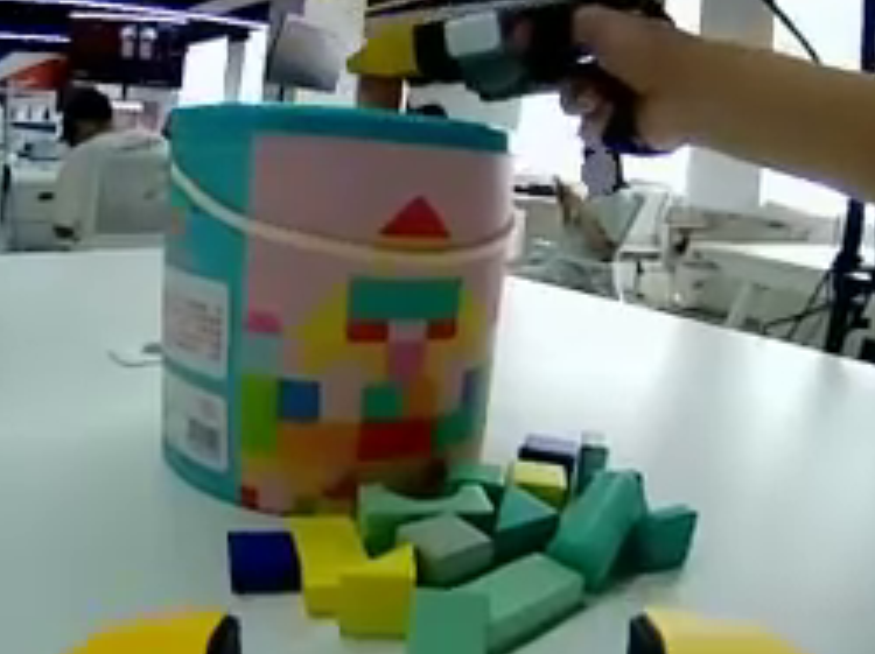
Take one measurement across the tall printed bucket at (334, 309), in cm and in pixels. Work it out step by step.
Actual span ≈ 17.8 cm
Opposite edges: (161, 302), (500, 319)
Apparent span = √((500 - 161)² + (319 - 302)²) = 339 px
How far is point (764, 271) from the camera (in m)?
2.20
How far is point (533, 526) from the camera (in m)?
0.32
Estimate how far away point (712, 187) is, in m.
4.79
